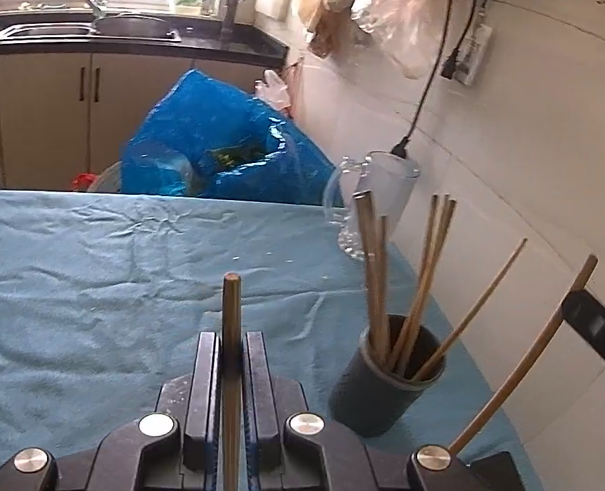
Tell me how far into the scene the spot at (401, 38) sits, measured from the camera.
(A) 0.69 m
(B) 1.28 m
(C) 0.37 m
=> A
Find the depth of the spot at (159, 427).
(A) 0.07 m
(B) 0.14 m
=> A
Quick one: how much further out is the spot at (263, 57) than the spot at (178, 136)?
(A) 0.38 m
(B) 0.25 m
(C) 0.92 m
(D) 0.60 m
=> D
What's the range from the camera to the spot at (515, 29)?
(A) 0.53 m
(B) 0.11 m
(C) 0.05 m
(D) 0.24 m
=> A
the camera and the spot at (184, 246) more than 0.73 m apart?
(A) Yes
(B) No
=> B
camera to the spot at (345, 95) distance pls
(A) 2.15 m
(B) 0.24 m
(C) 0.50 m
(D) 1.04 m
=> D
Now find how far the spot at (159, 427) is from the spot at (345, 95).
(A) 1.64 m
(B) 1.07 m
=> B
